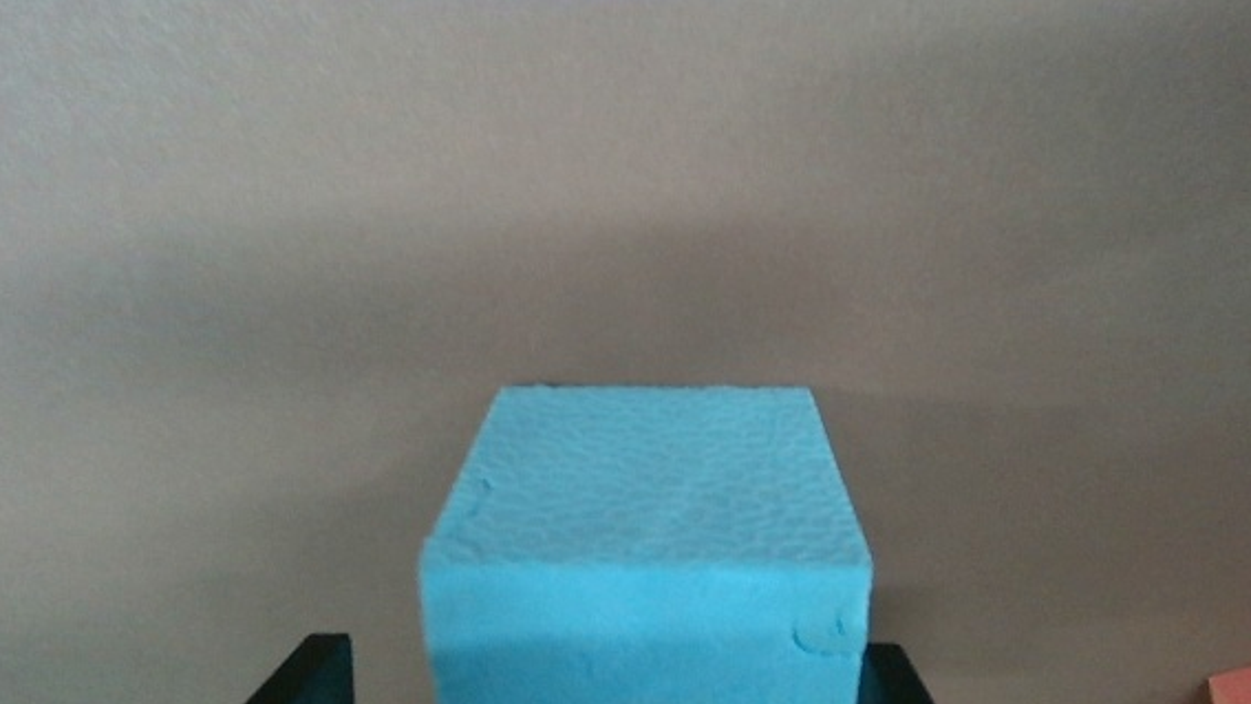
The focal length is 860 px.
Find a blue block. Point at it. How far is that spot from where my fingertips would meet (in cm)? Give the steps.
Where the fingertips would meet: pixel (606, 683), depth ≈ 16.4 cm
Blue block: pixel (645, 572), depth ≈ 10.7 cm
Forward = object depth - fingertip depth = 10.7 - 16.4 = -5.7 cm
Right of the fingertips ≈ 0.8 cm
Down from the fingertips ≈ -3.6 cm
Distance = √(forward² + right² + down²) = √((-5.7)² + 0.8² + (-3.6)²) = 6.8 cm
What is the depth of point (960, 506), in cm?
17.0
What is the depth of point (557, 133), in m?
0.146
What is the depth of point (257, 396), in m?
0.165
